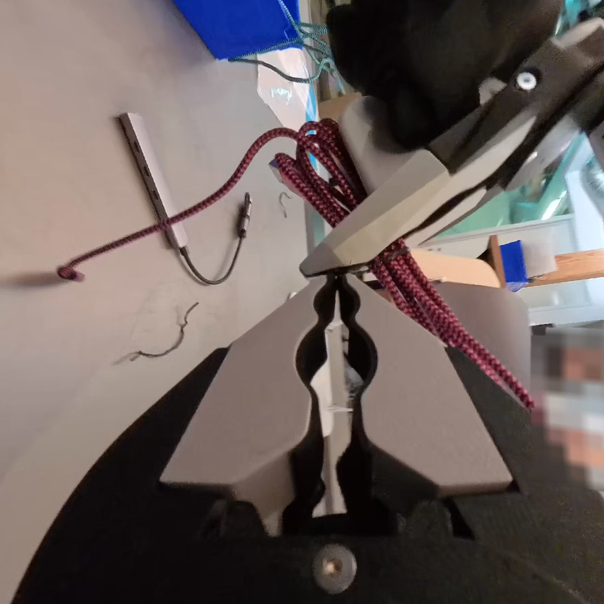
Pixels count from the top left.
**Question:** How far into the scene is the surface at (5, 281), counting from the camera? Give it in inches. Round it.
**Answer:** 8

**Question:** Please compute the straight-line distance between the surface at (385, 420) and the surface at (576, 37). Give it in inches. Round it.
**Answer:** 6

**Question:** distance camera the surface at (385, 420)
Give it in inches. Round it.
**Answer:** 3

**Question:** Along the viewing direction, how far away is the surface at (576, 37)? Give it in inches. Round it.
**Answer:** 5

**Question:** Depth to the surface at (513, 217), please. Give it in inches. Round it.
**Answer:** 173

**Question:** Which object, the surface at (537, 212) or the surface at (215, 447), has more distance to the camera?
**Answer:** surface at (537, 212)

**Question:** depth of the surface at (29, 474)
Give it in inches. Round it.
**Answer:** 8

